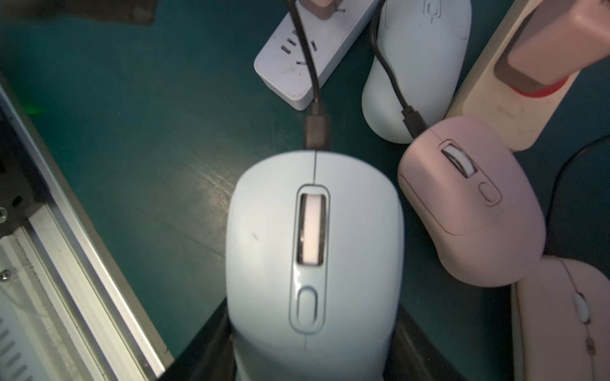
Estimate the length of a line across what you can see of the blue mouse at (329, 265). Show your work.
Real size ≈ 5.8 cm
Edge pixels: (226, 265), (402, 265)
Size in pixels = 402 - 226 = 176 px
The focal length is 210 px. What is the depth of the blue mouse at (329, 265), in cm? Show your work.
Distance from the camera = focal length * real size / size in pixels = 210 * 5.8 / 176 = 6.9 cm
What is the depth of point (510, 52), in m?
0.12
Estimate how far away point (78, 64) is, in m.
0.20
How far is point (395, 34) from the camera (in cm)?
14.6
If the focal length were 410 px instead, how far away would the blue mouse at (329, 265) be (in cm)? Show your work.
Distance from the camera = focal length * real size / size in pixels = 410 * 5.8 / 176 = 13.5 cm
